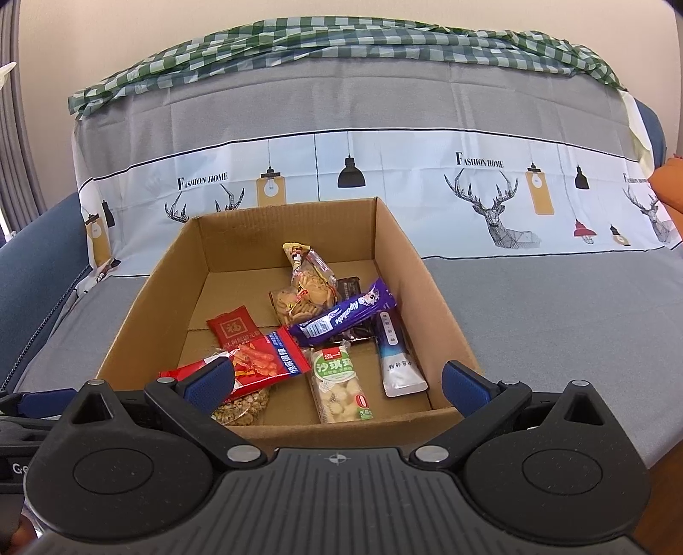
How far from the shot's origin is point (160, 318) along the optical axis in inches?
12.44

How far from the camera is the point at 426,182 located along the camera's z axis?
0.632 meters

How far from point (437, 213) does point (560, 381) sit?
42.6cm

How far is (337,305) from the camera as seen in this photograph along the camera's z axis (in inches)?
13.76

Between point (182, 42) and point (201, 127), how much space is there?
0.322 m

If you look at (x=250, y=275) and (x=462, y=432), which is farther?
(x=250, y=275)

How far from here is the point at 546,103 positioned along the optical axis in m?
0.602

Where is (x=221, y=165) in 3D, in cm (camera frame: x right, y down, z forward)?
(-25.2, -25.8, 61.3)

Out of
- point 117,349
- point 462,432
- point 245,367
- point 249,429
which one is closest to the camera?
point 462,432

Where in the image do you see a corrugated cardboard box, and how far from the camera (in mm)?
(171, 264), 357 mm

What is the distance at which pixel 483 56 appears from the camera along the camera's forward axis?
561 mm

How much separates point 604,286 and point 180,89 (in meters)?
0.957

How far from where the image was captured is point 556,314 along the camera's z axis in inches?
15.78

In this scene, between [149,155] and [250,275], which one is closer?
[250,275]

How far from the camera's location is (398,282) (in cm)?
36.7

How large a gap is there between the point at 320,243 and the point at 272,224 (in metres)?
0.078

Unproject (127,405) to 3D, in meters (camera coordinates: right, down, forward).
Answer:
(-0.064, 0.036, 0.076)

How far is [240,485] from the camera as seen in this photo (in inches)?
1.81
